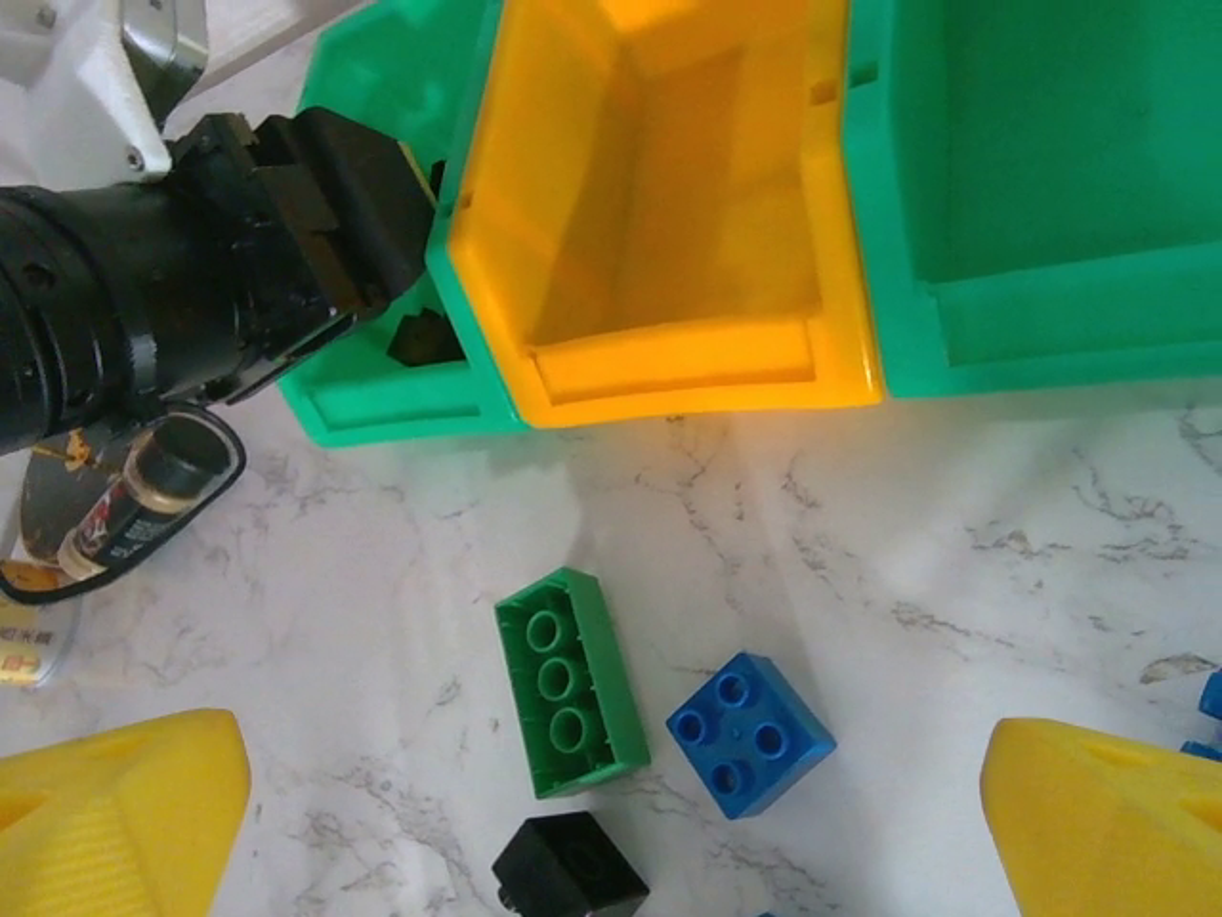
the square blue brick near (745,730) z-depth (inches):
8
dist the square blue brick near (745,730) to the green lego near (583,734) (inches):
2
